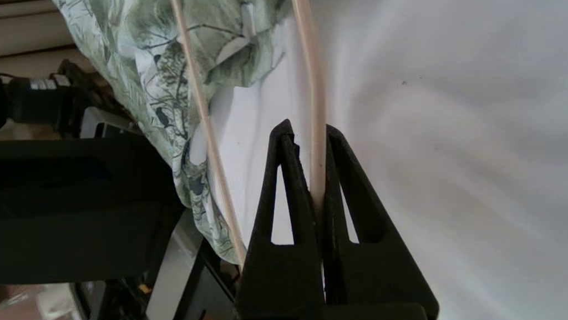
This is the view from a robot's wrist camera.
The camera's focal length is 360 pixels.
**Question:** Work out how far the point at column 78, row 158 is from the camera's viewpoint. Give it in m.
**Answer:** 0.445 m

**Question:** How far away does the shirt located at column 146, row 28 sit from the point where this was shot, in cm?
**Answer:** 23.4 cm

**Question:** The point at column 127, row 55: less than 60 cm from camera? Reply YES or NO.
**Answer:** YES

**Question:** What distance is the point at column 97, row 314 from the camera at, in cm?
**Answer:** 50.8 cm

